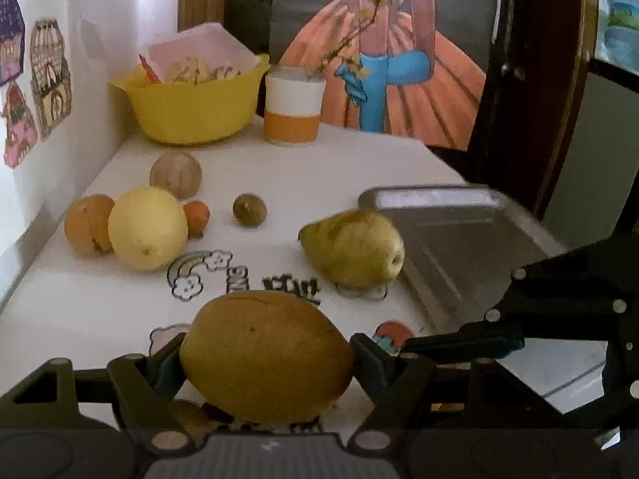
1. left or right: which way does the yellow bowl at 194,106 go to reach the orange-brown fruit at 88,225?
left
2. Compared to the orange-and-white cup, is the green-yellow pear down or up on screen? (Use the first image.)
down
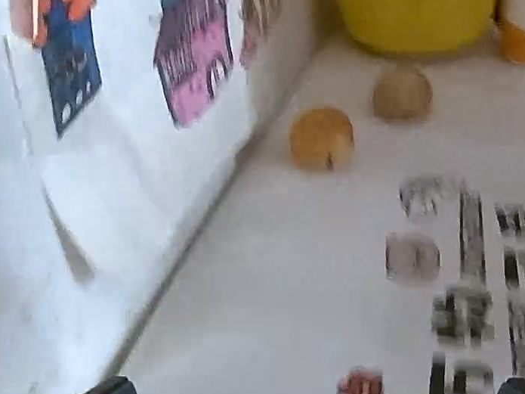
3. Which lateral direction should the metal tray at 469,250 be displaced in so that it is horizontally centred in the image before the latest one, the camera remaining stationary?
left
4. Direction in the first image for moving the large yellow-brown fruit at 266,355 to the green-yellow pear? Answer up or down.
up
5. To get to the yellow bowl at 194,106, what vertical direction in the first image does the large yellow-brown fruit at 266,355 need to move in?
up
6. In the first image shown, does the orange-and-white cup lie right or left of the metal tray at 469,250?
left
